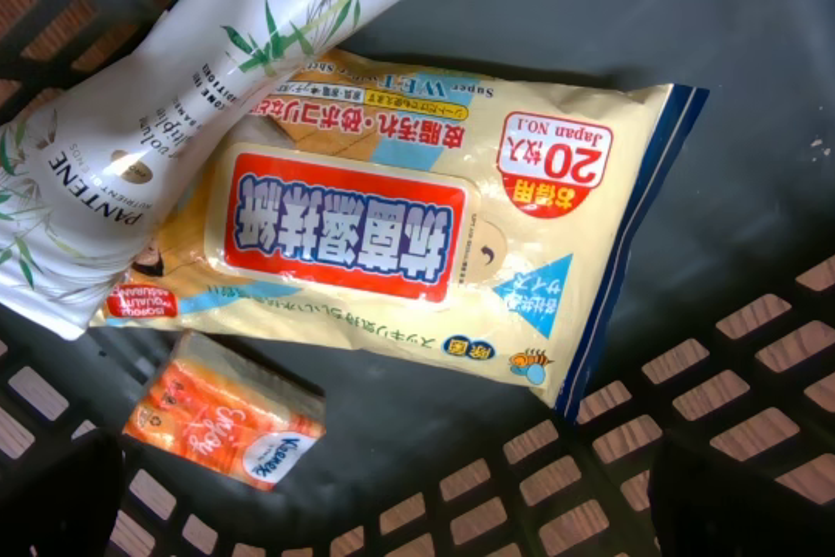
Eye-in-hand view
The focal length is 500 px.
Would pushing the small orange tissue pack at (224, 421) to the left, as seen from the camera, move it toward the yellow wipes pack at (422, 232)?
no
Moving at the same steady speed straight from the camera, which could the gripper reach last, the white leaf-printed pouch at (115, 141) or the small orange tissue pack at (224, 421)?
the small orange tissue pack
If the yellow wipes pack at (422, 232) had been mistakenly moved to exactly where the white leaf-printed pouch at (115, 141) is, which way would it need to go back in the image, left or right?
right
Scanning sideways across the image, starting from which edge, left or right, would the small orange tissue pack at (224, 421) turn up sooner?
left
